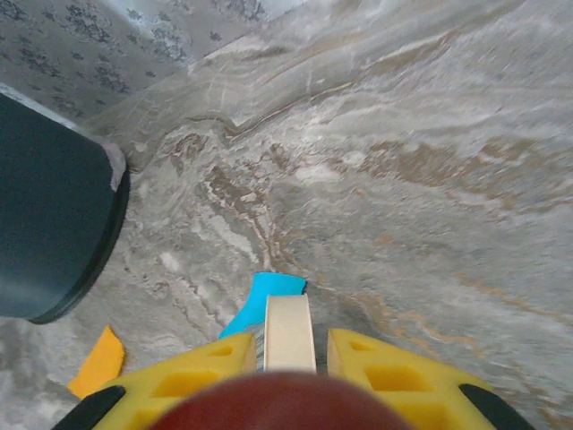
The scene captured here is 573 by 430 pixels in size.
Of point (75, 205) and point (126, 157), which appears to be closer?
point (75, 205)

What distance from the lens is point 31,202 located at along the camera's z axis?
32.2 centimetres

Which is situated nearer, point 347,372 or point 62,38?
point 347,372

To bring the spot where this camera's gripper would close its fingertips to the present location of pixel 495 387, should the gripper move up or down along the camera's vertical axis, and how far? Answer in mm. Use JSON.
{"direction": "down", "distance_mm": 43}

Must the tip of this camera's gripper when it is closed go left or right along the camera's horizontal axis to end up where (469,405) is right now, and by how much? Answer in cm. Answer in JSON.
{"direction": "right", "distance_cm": 2.8}

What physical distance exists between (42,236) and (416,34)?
14.57 inches

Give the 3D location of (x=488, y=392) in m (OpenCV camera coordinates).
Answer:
(0.035, 0.031, 0.060)

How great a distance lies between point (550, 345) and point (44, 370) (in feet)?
1.456

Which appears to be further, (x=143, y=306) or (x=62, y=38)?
(x=62, y=38)

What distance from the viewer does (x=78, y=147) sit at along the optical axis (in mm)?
382

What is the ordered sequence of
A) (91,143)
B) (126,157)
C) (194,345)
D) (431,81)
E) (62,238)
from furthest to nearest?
(126,157) → (91,143) → (62,238) → (194,345) → (431,81)

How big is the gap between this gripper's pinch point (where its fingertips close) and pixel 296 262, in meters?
0.149

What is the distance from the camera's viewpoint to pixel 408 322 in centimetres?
18.8

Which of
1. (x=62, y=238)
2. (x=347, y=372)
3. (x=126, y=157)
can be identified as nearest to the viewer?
(x=347, y=372)

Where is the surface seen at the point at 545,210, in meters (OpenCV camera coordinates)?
(0.128, -0.002, 0.172)

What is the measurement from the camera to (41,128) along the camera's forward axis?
353mm

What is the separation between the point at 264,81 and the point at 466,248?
0.240 metres

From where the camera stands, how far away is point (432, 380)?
0.064 m

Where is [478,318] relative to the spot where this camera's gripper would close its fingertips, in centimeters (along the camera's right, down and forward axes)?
(9.3, 1.5, 7.8)

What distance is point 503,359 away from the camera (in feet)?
0.525

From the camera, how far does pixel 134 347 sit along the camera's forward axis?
0.302m

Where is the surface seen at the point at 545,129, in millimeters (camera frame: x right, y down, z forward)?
(138, -46, 185)

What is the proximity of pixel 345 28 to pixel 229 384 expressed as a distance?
0.309 metres

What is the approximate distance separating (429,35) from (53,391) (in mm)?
462

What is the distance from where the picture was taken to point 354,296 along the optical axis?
21.0 cm

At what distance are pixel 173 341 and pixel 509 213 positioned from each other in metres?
0.251

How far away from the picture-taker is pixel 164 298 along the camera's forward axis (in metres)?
0.303
